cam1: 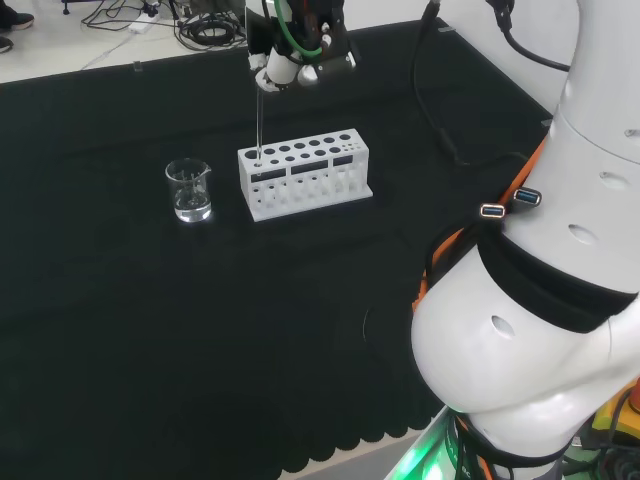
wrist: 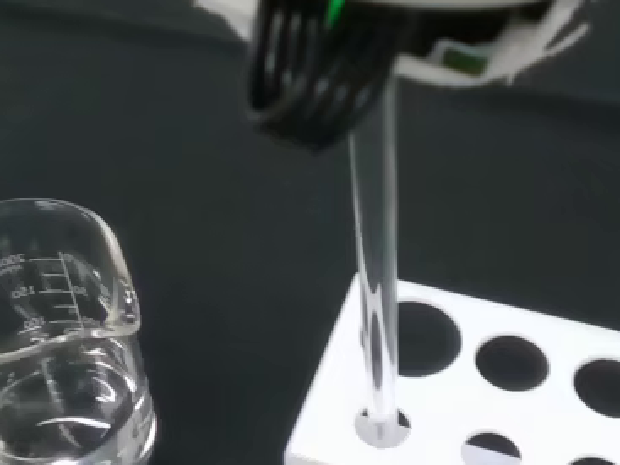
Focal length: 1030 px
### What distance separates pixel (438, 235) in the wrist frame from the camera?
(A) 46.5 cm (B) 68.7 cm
(A)

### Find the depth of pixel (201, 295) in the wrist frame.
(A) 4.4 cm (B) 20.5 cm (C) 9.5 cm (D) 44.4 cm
(D)

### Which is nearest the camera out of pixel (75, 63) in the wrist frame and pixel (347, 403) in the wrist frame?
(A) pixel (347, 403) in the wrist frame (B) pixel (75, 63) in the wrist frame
(A)

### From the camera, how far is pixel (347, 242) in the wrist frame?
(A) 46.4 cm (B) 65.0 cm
(A)

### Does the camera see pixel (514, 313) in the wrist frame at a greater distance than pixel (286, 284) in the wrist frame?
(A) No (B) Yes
(A)

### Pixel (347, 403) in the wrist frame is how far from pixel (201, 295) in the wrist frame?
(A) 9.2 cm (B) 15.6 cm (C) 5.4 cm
(B)

